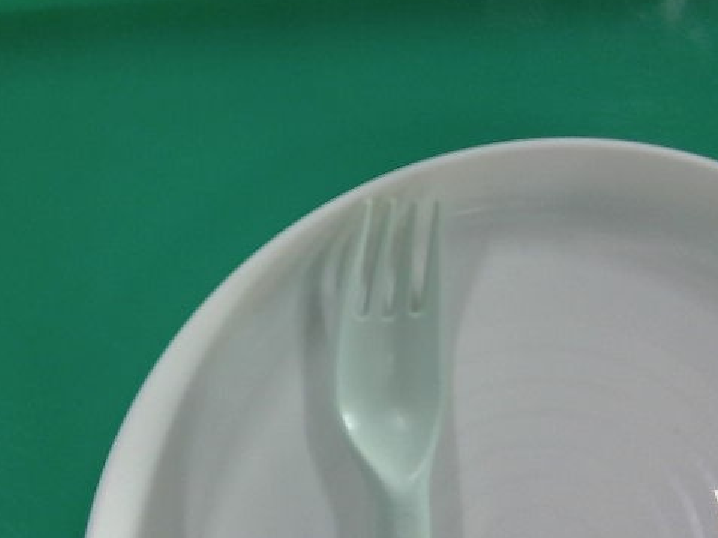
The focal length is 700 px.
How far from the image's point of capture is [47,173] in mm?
149

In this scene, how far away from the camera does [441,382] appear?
0.479ft

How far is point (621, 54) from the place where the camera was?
6.15 inches

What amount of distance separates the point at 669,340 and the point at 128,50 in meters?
0.132

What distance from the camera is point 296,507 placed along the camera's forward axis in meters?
0.145

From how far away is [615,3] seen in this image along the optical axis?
15.6 centimetres

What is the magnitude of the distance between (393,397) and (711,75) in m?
0.101

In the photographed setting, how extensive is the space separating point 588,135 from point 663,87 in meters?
0.020

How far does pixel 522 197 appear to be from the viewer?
0.470 feet

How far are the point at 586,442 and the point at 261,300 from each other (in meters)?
0.076

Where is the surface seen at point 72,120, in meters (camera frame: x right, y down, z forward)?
(-0.061, -0.032, 0.149)

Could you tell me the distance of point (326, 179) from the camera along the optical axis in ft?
0.499

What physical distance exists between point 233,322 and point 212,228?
2.3 centimetres

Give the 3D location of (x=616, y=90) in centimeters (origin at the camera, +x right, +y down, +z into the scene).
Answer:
(5.7, -3.9, 15.6)

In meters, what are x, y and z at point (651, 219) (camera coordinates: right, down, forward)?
(0.061, -0.010, 0.145)

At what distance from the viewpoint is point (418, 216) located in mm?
144

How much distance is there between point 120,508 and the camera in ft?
0.449

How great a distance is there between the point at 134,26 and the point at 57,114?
25 millimetres
